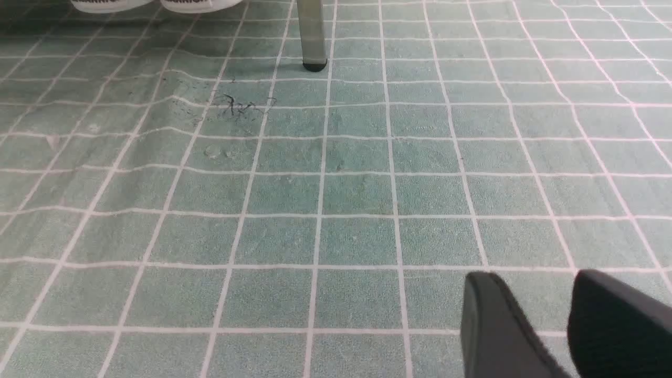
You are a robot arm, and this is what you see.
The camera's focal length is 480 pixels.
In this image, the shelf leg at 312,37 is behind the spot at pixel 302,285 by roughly 16.2 cm.
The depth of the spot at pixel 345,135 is 37.9 cm.
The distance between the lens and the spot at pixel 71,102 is 39.0 cm.
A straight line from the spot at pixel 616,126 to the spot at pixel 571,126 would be 3.6 cm long.
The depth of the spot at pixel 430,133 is 38.2 cm.
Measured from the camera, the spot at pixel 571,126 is 38.9 cm away.
